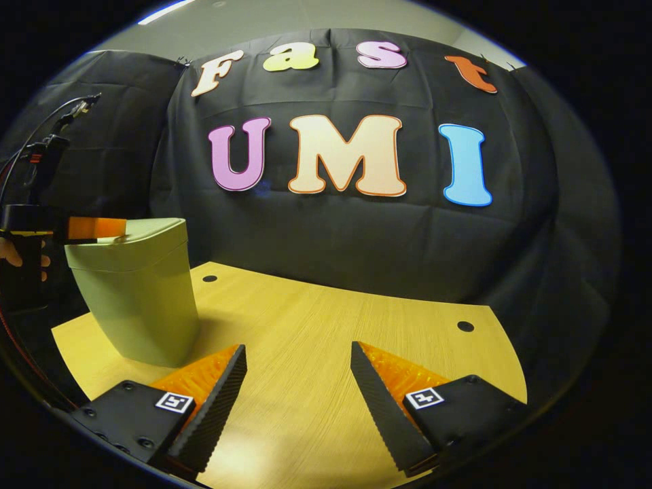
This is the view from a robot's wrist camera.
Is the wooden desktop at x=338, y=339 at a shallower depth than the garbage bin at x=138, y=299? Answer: No
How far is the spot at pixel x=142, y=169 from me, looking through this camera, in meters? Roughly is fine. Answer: 0.67 meters
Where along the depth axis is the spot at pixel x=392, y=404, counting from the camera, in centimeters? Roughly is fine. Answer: 7 centimeters
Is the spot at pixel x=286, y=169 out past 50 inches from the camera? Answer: No
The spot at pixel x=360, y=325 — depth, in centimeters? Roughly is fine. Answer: 49 centimeters
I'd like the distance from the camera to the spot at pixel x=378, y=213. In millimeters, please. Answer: 603 millimeters
